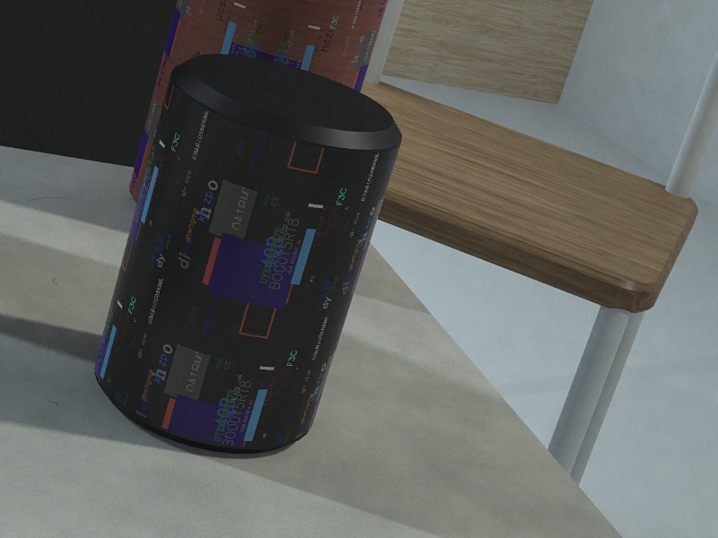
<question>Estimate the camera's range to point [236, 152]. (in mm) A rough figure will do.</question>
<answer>475</answer>
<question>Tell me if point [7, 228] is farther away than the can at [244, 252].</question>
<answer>yes</answer>
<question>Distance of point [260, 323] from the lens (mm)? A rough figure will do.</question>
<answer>493</answer>
